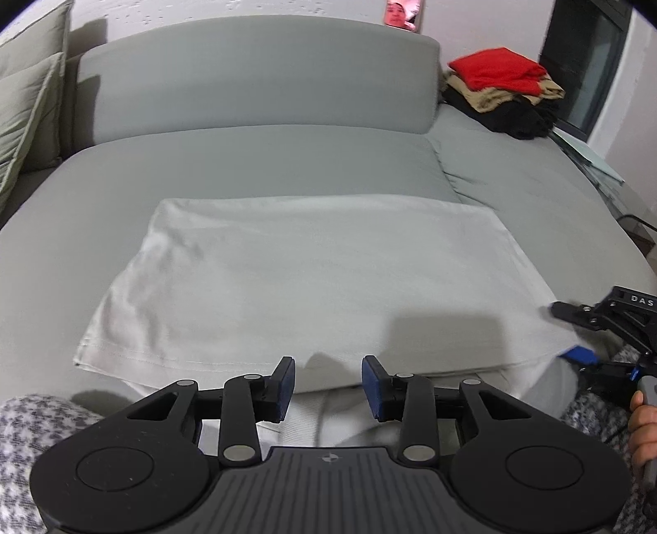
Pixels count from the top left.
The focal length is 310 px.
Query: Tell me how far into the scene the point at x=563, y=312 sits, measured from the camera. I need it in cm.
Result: Looking through the camera, the point at x=563, y=312 is about 24.2 cm away.
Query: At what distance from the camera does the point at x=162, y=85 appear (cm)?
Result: The depth of the point at x=162, y=85 is 51.2 cm.
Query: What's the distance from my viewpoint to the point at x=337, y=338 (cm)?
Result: The distance between the lens and the point at x=337, y=338 is 21.2 cm.
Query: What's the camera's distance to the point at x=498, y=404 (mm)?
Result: The point at x=498, y=404 appears at a camera distance of 75 mm.
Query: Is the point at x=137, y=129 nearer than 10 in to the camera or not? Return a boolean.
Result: false
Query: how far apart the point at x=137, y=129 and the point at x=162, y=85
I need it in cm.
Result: The straight-line distance between the point at x=137, y=129 and the point at x=162, y=85 is 11.3 cm.
